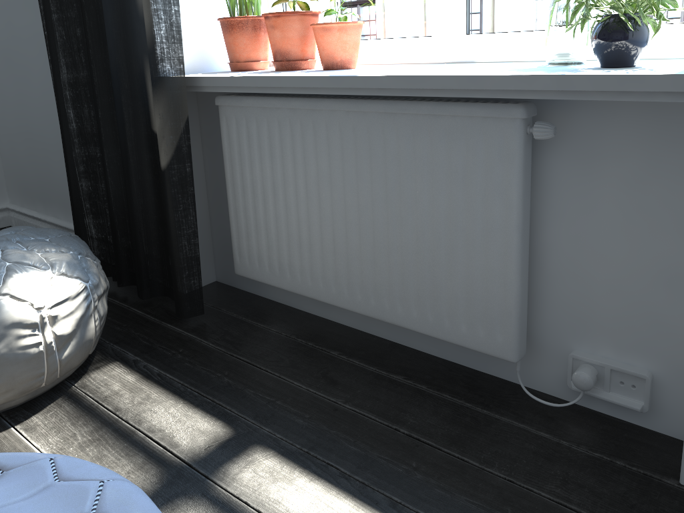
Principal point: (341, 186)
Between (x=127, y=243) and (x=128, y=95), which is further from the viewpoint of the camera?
(x=127, y=243)

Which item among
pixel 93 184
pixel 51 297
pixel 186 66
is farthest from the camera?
pixel 93 184

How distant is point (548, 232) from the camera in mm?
1328

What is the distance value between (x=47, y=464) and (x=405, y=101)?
39.3 inches

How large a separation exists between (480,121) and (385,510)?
794mm

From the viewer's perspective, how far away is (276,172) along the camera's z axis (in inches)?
68.1

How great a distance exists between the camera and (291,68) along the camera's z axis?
5.99ft

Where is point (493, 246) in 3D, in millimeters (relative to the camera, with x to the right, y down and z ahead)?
(341, 134, 1319)

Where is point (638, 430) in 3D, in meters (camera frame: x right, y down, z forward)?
(0.64, 0.53, 1.27)

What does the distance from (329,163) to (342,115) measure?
0.14 meters

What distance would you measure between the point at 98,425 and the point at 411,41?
1.38m

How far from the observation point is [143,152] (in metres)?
1.89

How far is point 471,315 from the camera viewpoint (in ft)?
4.59

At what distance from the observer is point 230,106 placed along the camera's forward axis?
180 centimetres

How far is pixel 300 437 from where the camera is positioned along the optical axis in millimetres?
1308

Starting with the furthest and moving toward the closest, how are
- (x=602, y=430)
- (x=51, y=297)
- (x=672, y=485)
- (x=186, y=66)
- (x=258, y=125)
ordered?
(x=186, y=66) > (x=258, y=125) > (x=51, y=297) > (x=602, y=430) > (x=672, y=485)

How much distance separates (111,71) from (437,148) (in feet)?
3.61

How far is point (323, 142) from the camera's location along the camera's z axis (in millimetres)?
1586

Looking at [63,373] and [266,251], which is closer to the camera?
[63,373]

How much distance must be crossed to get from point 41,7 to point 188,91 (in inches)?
29.1

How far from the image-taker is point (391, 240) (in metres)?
1.51

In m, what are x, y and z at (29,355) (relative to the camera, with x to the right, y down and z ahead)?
(-0.75, 0.40, 1.41)

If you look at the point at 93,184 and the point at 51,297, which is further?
the point at 93,184
